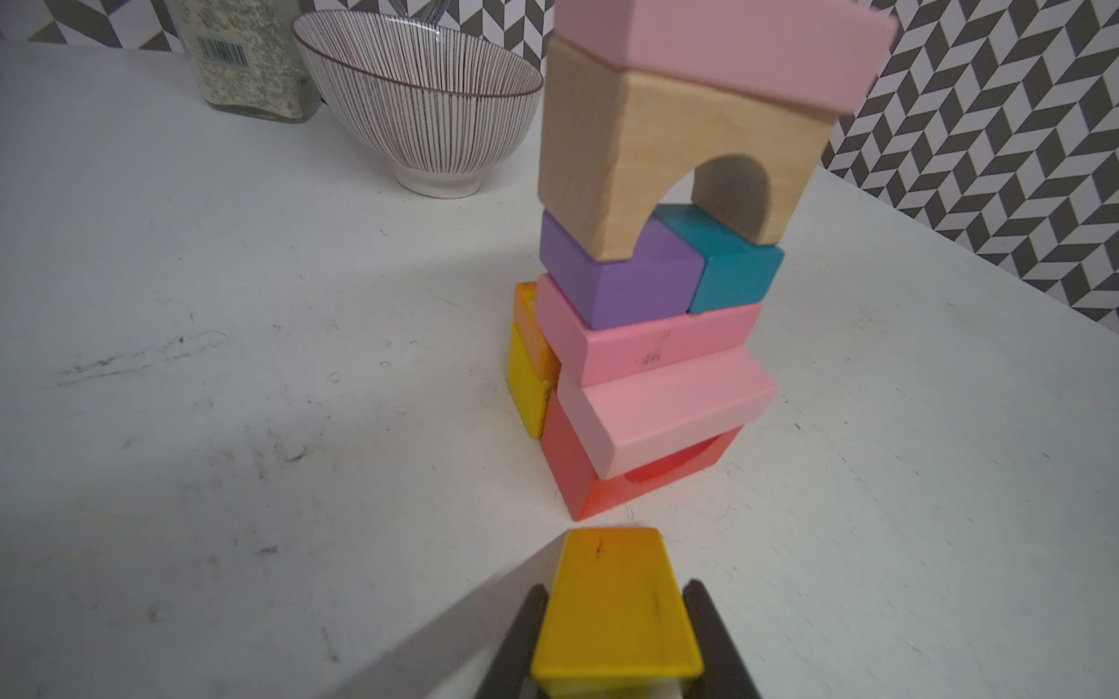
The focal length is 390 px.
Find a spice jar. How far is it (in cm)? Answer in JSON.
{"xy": [250, 71], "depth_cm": 22.1}
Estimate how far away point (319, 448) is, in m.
0.119
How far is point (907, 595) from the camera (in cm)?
13.4
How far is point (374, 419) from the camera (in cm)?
13.0
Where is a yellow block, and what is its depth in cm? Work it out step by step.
Location: (615, 632)
Edge pixels: (545, 615), (683, 604)
Size in pixels = √((683 − 545)² + (615 − 604)²) = 138 px
True size ≈ 2.6 cm
Distance from the camera = focal length × true size / size in pixels = 390 × 2.6 / 138 = 7.3 cm
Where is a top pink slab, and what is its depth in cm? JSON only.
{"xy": [802, 52], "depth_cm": 7.3}
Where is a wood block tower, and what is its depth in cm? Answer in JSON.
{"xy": [717, 88], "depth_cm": 7.1}
